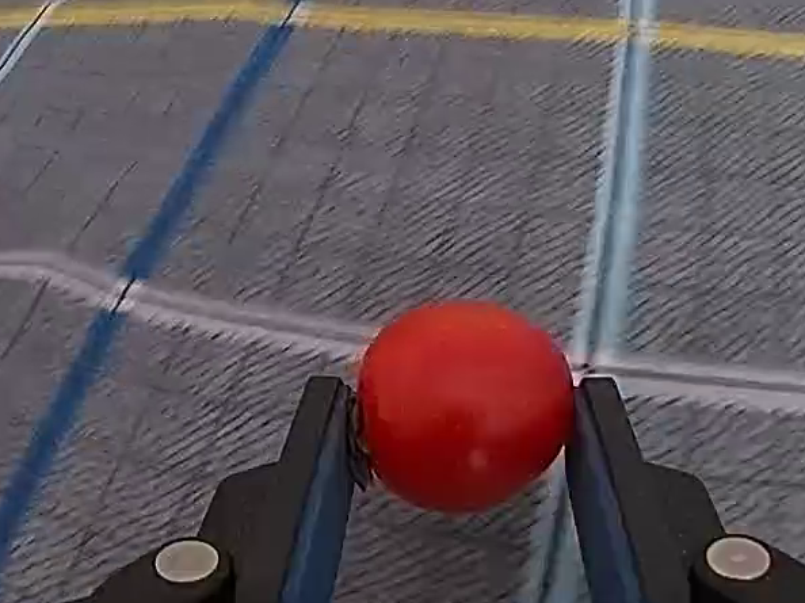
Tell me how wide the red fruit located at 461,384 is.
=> 28 mm.
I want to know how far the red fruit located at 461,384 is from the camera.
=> 105 mm.
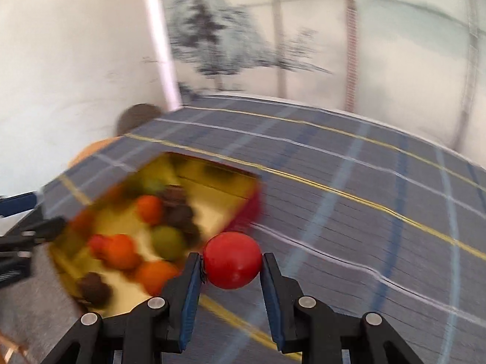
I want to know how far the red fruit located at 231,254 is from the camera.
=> 108 mm.
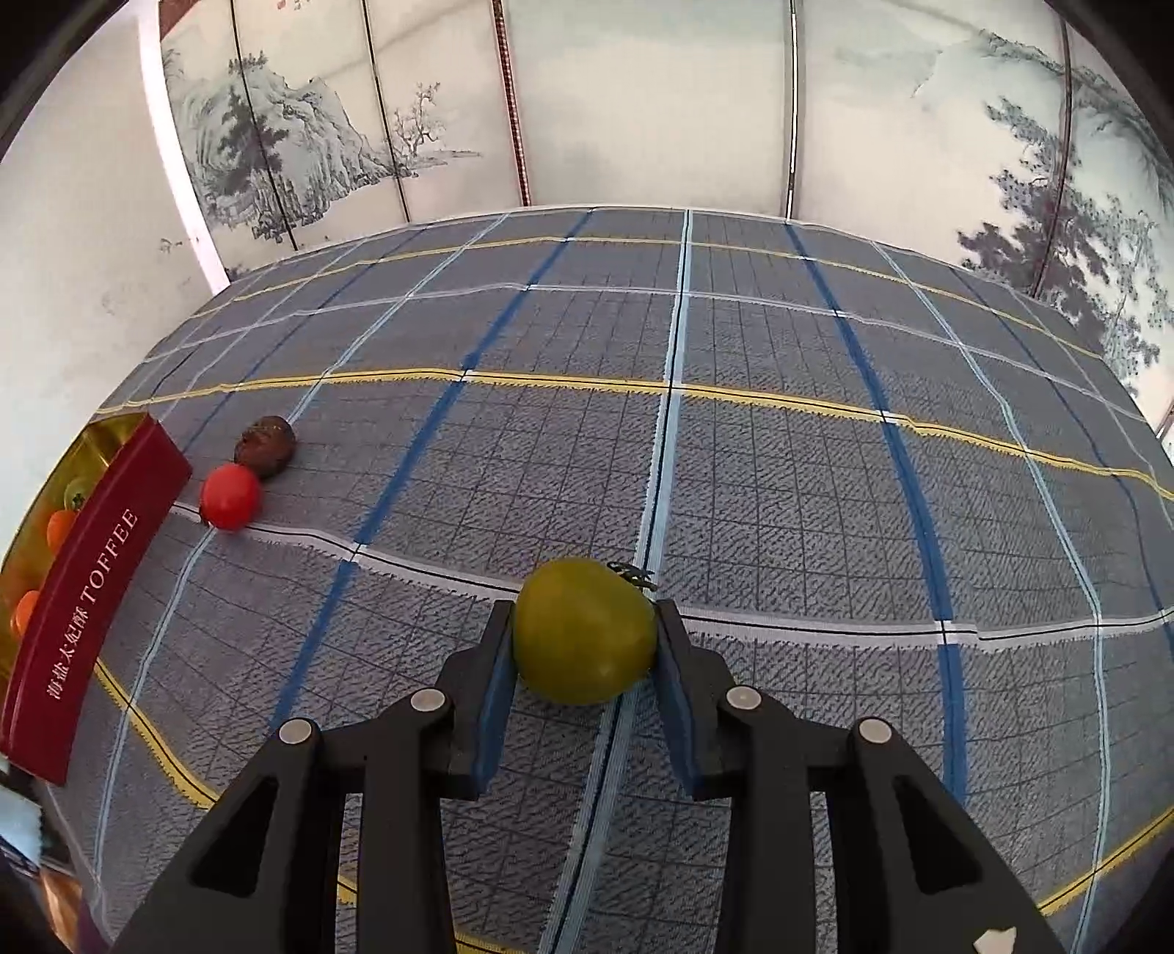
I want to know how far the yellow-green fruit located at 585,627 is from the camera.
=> 92 mm.
